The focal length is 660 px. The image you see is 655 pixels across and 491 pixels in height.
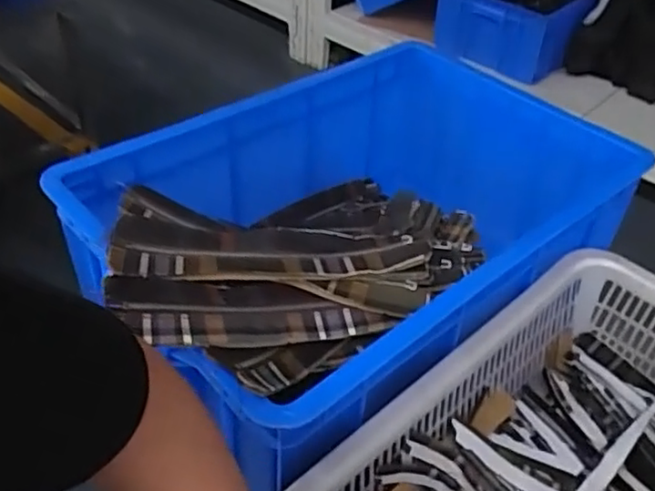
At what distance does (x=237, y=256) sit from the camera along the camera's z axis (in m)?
0.522

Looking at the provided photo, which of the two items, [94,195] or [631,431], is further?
[94,195]

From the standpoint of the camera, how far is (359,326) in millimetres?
522

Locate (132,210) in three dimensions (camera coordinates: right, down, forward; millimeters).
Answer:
(-154, -28, 525)

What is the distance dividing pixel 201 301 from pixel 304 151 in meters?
0.376

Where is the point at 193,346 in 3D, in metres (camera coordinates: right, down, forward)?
(-0.090, 0.068, 0.444)

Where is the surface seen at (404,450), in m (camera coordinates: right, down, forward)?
(0.059, 0.159, 0.512)

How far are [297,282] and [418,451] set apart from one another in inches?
6.44

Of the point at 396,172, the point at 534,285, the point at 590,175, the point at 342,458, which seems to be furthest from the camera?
the point at 396,172

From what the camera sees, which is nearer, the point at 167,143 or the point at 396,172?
the point at 167,143

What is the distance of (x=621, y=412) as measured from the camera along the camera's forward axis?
24.20 inches

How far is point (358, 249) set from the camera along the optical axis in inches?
21.78

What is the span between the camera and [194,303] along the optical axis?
464 millimetres

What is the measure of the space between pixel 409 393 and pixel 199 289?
0.180m

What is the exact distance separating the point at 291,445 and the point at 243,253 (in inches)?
6.08

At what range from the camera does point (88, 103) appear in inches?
69.13

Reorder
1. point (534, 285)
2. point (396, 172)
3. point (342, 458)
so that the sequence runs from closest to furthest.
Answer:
point (342, 458) < point (534, 285) < point (396, 172)

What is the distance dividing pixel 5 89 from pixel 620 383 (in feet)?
6.254

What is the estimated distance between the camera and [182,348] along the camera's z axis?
44.1cm

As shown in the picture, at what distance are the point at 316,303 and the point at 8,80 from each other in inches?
69.92

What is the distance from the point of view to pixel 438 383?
52.9 cm

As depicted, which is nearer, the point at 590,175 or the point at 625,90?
the point at 590,175

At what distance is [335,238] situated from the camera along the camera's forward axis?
56.0cm
